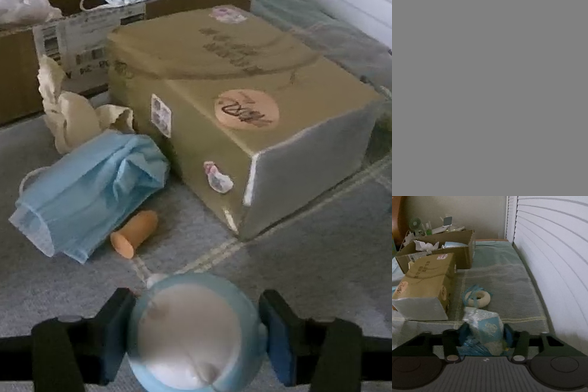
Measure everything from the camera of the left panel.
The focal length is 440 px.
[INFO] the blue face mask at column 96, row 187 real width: 4.3 cm
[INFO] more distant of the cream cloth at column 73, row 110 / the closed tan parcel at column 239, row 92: the cream cloth
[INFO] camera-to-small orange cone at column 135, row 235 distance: 20.6 cm
